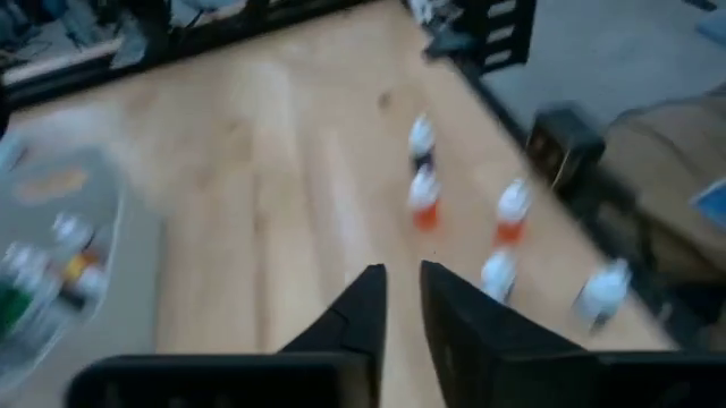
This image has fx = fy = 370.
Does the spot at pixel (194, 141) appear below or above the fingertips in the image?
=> In the image, the spot at pixel (194, 141) is above the fingertips.
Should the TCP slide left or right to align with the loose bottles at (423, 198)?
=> I'm going with right.
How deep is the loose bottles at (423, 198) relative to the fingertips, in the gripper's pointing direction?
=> Close to 0.144 metres.
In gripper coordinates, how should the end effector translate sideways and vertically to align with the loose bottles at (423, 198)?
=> Move the gripper 0.029 metres right and 0.025 metres down.
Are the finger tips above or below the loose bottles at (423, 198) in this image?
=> In the image, the finger tips are below the loose bottles at (423, 198).
